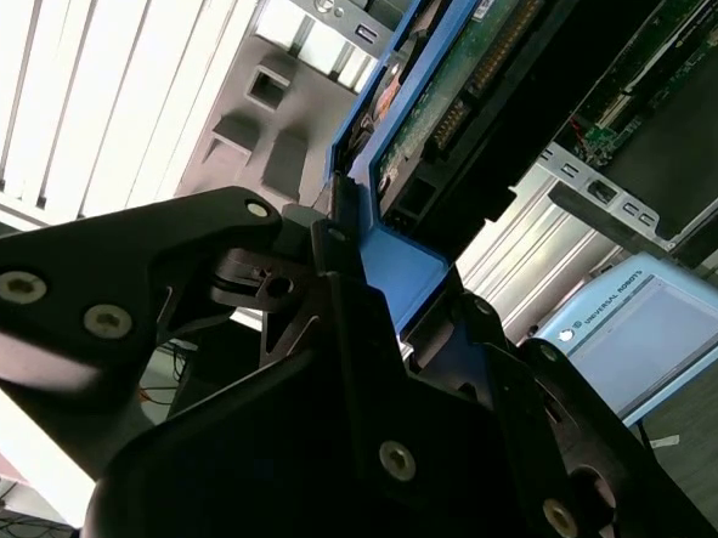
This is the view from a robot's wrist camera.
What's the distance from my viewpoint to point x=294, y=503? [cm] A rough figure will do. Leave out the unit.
6
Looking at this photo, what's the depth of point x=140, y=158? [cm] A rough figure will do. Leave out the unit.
46
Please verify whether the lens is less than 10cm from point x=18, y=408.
yes
